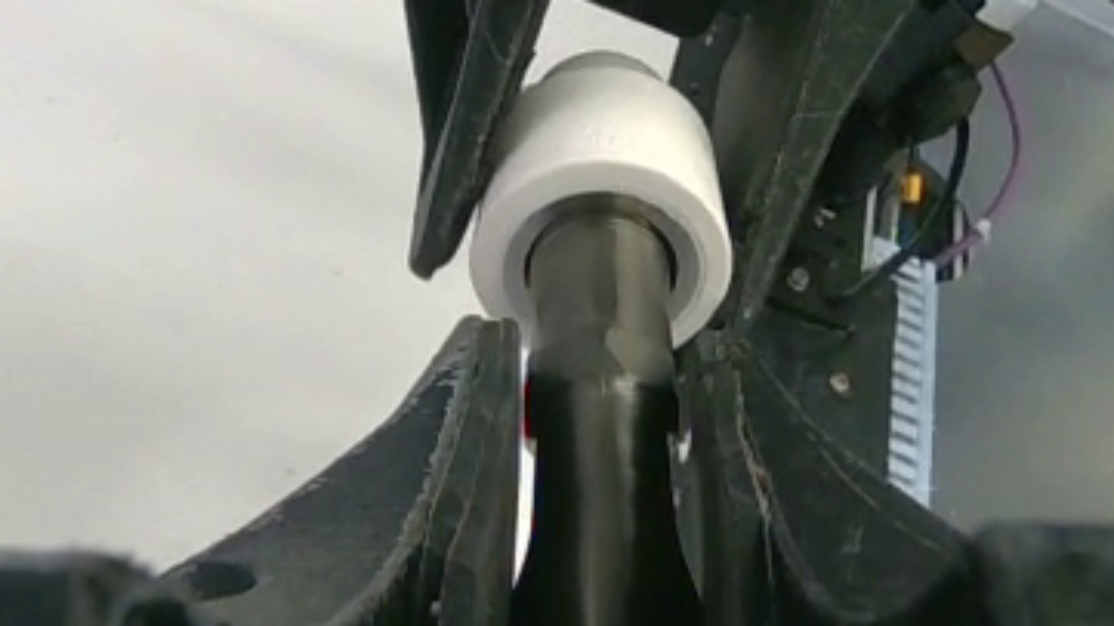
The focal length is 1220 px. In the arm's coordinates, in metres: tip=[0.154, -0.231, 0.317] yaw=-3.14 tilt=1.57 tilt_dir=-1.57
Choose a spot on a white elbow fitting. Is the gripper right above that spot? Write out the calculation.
White elbow fitting: pixel (600, 131)
Going straight down, the gripper lands at: (605, 349)
Offset right in the image ≈ -0.001 m
Offset up in the image ≈ 0.036 m
Image right, in the arm's axes = (cos(yaw), sin(yaw)) = (cos(-3.14), sin(-3.14)) = (-1.000, -0.002)
Image up, in the arm's axes = (-sin(yaw), cos(yaw)) = (0.002, -1.000)
Move = offset right × image right + offset up × image up = -0.001 × (-1.000, -0.002) + 0.036 × (0.002, -1.000) = (0.001, -0.036) m
Goal = tip + move = (0.154, -0.231) + (0.001, -0.036) = (0.155, -0.267) m
Distance to move = √(0.001² + (-0.036)²) = 0.036 m
Lined up (within 0.02 m)? 0.036 ≥ 0.02, so no
